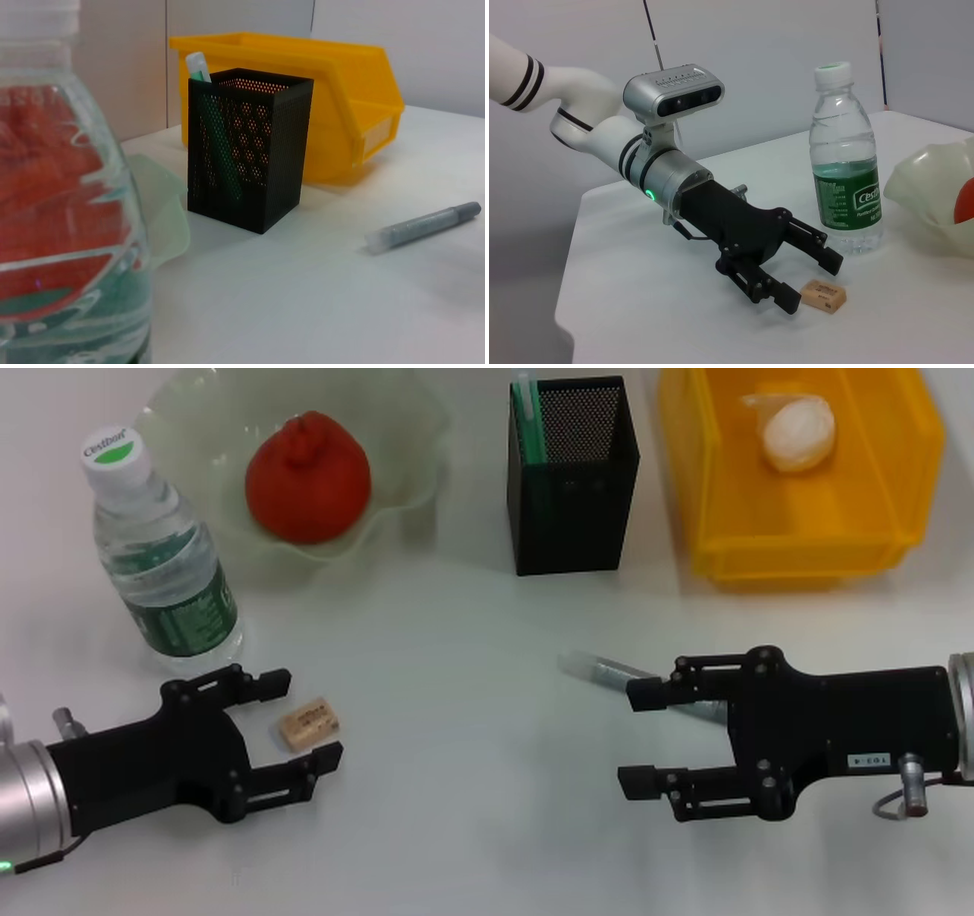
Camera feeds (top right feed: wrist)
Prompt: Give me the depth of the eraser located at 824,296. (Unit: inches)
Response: 14.8 in.

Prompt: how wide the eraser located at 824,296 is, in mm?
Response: 23 mm.

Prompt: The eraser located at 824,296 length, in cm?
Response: 3.6 cm.

